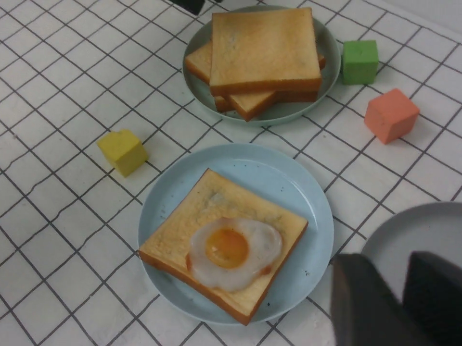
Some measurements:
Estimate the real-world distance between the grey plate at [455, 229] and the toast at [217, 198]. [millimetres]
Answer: 222 millimetres
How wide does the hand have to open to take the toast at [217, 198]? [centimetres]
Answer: 11.4 centimetres
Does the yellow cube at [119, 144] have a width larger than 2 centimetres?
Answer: yep
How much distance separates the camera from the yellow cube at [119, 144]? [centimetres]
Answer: 46.4 centimetres
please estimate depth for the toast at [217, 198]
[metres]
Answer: 0.430 metres
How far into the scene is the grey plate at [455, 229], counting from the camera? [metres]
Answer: 0.405 metres
